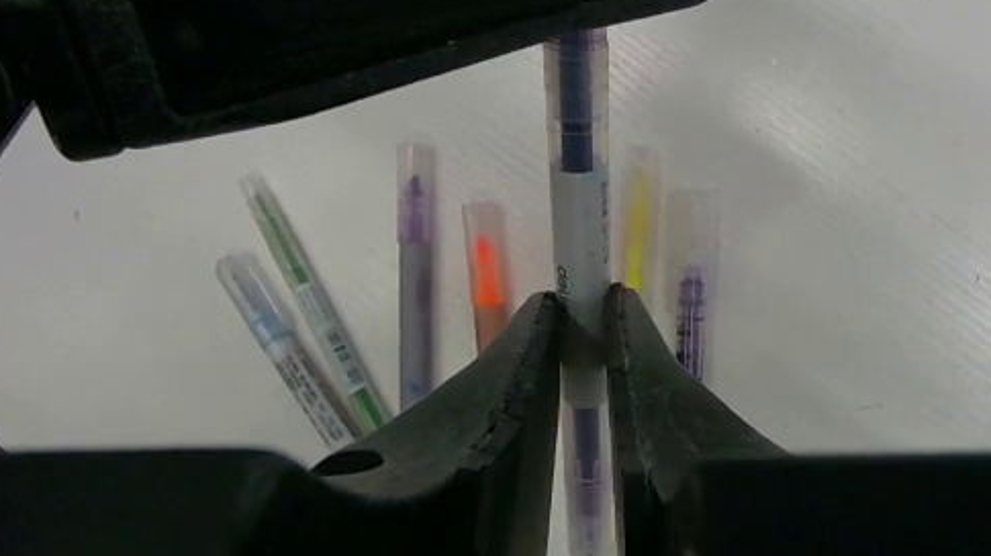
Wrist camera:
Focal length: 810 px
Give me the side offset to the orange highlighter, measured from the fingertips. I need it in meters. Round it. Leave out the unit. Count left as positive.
0.04

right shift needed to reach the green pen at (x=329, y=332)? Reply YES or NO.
NO.

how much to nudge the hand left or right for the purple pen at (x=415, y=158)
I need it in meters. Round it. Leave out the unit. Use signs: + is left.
0.07

